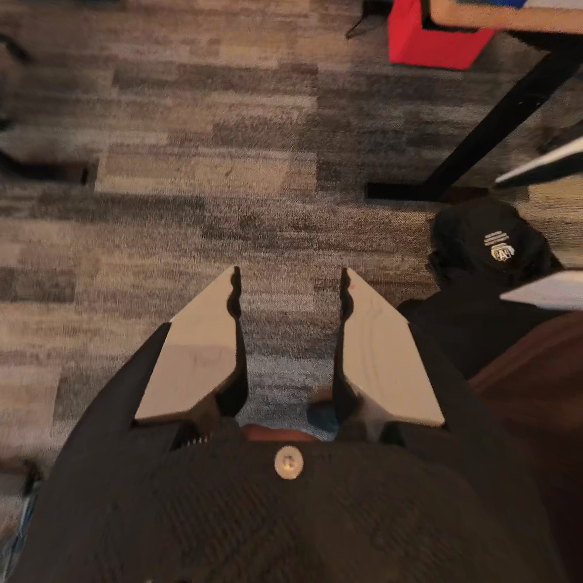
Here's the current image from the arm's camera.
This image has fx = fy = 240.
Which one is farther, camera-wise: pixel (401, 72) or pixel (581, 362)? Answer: Pixel (401, 72).
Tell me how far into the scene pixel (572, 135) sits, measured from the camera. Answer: 109.0 centimetres.
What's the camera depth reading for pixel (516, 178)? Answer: 14.9 centimetres.
